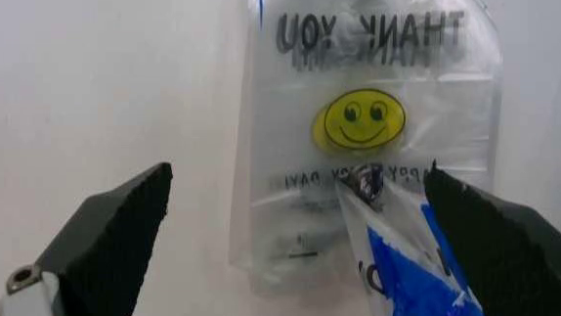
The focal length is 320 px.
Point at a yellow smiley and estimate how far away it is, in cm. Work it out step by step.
Location: (362, 120)
Edges: (314, 121), (404, 118)
Apparent size = √((404 - 314)² + (121 - 118)²) = 90 px
Real size ≈ 12.0 cm
Depth = focal length × real size / apparent size = 320 × 12.0 / 90 = 42.7 cm
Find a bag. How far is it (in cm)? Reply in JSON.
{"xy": [374, 60], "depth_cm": 40.6}
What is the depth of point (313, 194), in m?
0.429
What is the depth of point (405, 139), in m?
0.419
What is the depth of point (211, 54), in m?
0.398
